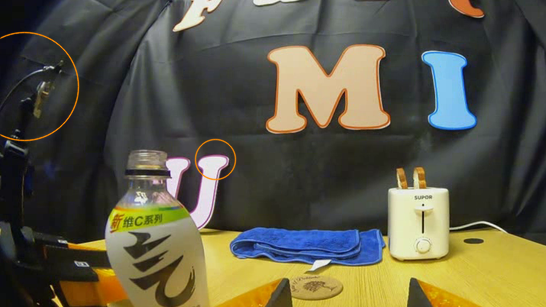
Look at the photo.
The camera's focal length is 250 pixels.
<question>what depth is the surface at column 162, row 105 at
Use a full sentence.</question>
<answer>The surface at column 162, row 105 appears at a camera distance of 827 mm.</answer>
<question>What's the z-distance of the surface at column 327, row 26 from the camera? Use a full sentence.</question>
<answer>The surface at column 327, row 26 is at a depth of 717 mm.</answer>
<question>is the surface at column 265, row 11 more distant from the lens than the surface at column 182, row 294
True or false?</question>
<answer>True</answer>
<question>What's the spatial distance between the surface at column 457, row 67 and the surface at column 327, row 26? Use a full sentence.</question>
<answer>The real-world distance between the surface at column 457, row 67 and the surface at column 327, row 26 is approximately 453 mm.</answer>
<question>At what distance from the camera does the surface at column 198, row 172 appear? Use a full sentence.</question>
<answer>The camera sees the surface at column 198, row 172 at a depth of 783 mm.</answer>
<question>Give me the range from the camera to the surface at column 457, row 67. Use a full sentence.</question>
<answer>From the lens, the surface at column 457, row 67 is about 536 mm away.</answer>
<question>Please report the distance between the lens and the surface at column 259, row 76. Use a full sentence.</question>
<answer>The range from the camera to the surface at column 259, row 76 is 755 mm.</answer>
